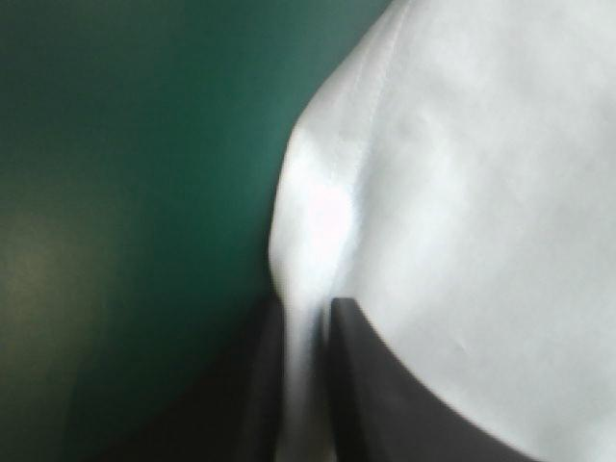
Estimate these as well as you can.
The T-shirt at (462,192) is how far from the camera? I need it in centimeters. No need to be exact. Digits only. 13
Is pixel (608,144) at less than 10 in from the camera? yes
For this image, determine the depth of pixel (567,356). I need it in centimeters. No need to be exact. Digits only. 13
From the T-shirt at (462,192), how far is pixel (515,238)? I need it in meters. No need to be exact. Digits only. 0.02
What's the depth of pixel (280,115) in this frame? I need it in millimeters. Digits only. 117
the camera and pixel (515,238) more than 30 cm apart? no
